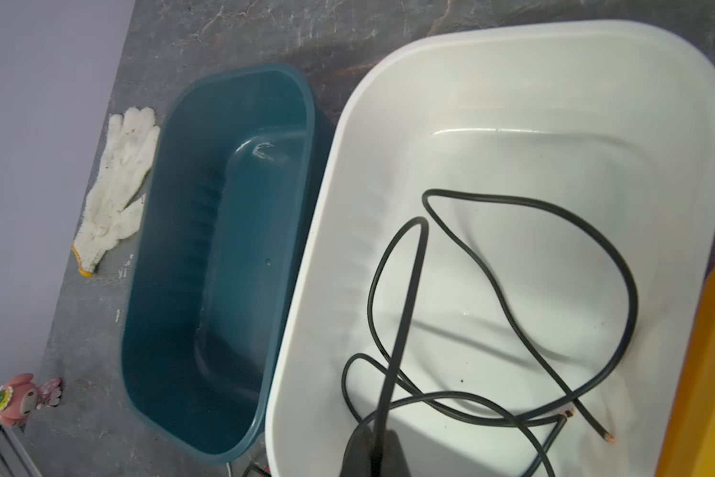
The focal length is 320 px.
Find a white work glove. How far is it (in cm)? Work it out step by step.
Position in the image: (110, 222)
Opposite edges: (98, 263), (141, 109)
Size in the image = sqrt((141 - 98)^2 + (263 - 109)^2) = 160 px
Actual size ≈ 19.3 cm
Depth = focal length * actual size / size in the image = 320 * 19.3 / 160 = 38.6 cm
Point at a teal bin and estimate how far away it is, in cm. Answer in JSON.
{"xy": [235, 178], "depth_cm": 30.7}
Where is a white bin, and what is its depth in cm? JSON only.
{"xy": [582, 116], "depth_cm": 16.0}
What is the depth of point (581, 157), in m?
0.18
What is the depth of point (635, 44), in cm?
12.2
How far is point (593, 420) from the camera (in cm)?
15.4
